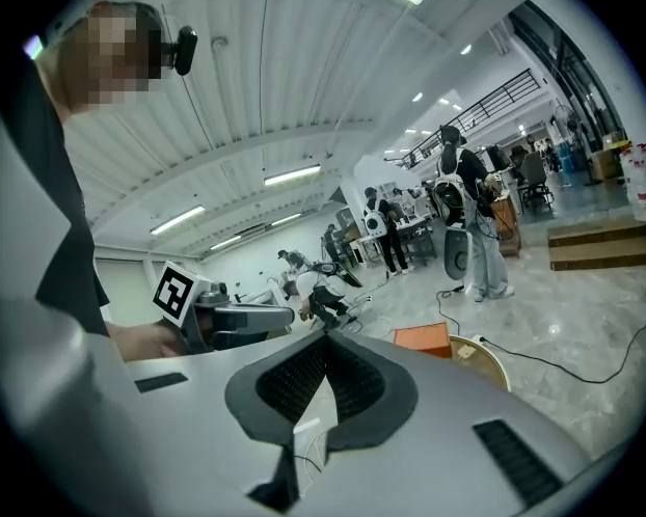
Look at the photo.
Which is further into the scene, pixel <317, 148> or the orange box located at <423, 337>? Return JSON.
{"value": "pixel <317, 148>"}
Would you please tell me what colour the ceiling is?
The ceiling is white.
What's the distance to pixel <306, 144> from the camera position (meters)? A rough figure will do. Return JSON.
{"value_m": 2.5}
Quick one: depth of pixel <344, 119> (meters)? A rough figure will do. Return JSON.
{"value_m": 2.1}
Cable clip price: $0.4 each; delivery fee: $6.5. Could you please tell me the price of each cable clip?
Each cable clip costs $0.4.
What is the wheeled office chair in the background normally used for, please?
It is normally used for sitting at a desk or workstation.
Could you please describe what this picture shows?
A wide-angle view past a grey gripper with dark, textured jaws shows a bright, white-walled workshop where several people, some wearing white backpack-like gear, are standing or working around equipment.
